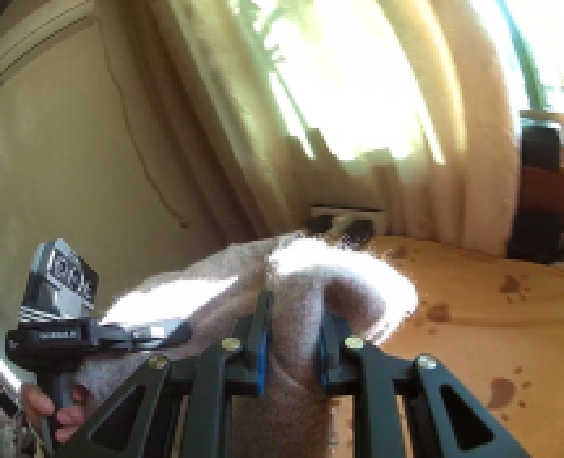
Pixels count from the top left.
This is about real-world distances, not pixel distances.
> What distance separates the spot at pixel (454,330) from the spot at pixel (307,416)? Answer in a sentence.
The spot at pixel (454,330) and the spot at pixel (307,416) are 28.2 centimeters apart.
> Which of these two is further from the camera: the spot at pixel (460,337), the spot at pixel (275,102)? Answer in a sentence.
Ranking the spot at pixel (460,337) and the spot at pixel (275,102) by depth, the farther comes out as the spot at pixel (275,102).
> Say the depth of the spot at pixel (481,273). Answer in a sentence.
The spot at pixel (481,273) appears at a camera distance of 28.5 centimeters.
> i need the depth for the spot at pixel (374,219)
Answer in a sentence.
The spot at pixel (374,219) sits 52.3 centimeters from the camera.
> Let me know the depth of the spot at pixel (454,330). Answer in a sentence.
The estimated depth of the spot at pixel (454,330) from the camera is 24.1 centimeters.
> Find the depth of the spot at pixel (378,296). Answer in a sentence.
In camera coordinates, the spot at pixel (378,296) has a depth of 10.1 centimeters.
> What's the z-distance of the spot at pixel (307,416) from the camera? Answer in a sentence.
The spot at pixel (307,416) has a depth from the camera of 7.3 centimeters.
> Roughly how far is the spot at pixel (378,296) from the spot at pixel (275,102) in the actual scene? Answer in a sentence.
Between the spot at pixel (378,296) and the spot at pixel (275,102), the distance is 61.2 centimeters.
